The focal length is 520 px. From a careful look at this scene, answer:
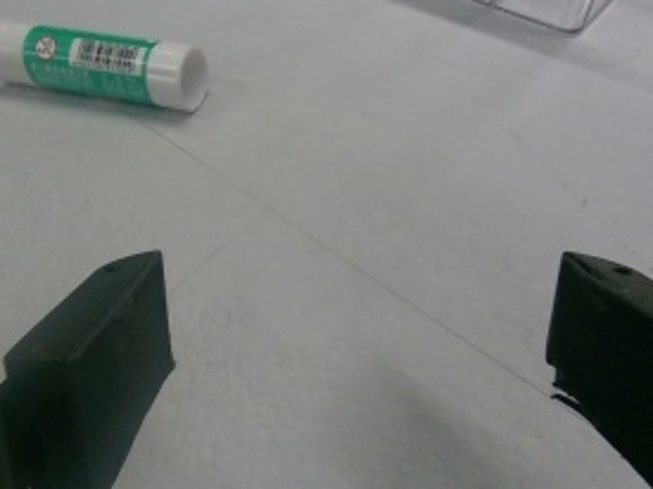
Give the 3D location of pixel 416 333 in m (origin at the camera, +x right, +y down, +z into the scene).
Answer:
(0.026, 0.026, 0.152)

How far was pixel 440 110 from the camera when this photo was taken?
0.21m

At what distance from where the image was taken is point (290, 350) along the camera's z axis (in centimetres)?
14.9

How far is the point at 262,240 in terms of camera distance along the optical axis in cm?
17.3

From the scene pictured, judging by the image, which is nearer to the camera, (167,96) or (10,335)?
(10,335)

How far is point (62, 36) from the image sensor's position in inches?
7.99

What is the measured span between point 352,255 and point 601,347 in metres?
0.10

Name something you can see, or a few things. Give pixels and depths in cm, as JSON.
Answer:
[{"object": "glue stick", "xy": [93, 60], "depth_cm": 19.9}]

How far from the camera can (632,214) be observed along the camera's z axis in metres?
0.18

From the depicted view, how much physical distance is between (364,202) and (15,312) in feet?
0.39

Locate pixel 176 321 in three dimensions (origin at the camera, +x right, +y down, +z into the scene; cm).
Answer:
(-4.6, 2.4, 15.6)

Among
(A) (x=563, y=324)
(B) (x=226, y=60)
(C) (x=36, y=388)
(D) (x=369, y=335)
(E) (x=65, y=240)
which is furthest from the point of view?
(B) (x=226, y=60)

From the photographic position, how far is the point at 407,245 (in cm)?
17.2

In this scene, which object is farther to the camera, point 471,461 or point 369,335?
point 369,335

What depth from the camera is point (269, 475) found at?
0.13 meters

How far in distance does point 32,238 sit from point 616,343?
175 millimetres

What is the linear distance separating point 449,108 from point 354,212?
68 millimetres

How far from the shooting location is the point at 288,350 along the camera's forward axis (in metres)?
0.15
